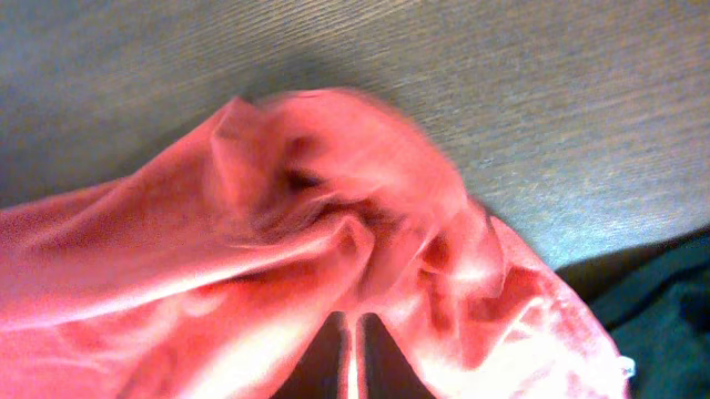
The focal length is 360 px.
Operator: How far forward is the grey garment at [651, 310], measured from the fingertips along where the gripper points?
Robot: 0.065 metres more.
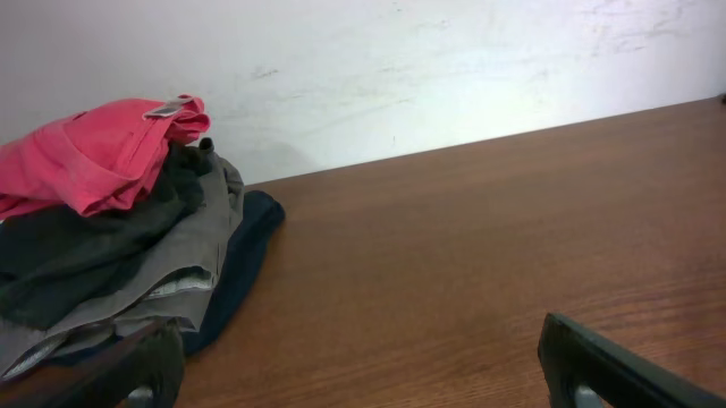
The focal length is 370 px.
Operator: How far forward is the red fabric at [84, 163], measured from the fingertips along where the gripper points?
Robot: 0.210 metres more.
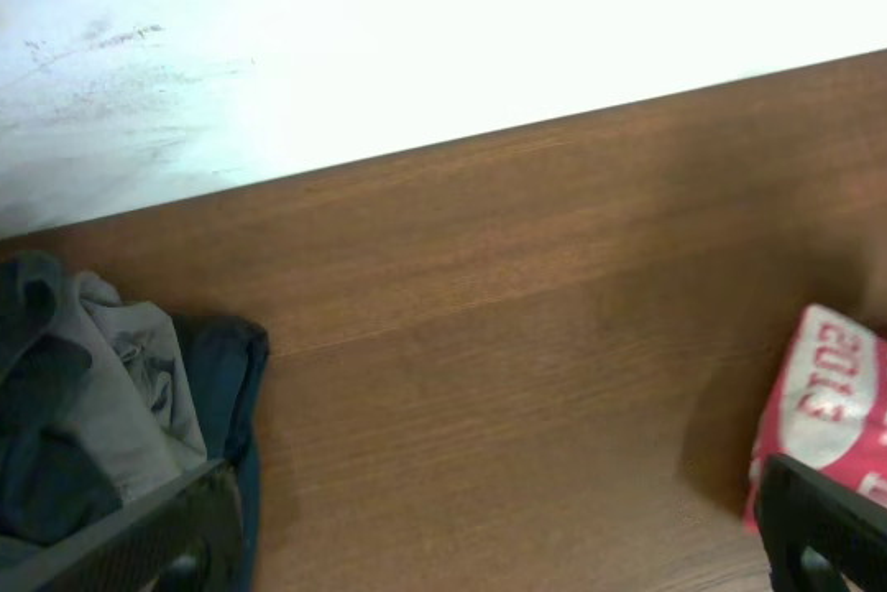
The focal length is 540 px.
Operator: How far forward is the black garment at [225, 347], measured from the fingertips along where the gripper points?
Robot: 0.245 metres more.
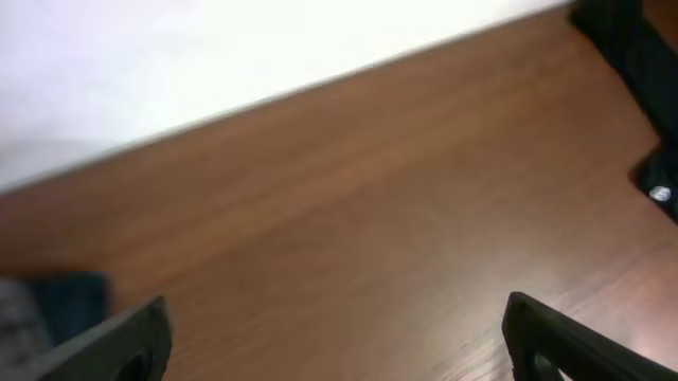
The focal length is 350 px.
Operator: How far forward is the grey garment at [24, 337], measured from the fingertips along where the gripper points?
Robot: 0.116 metres more.
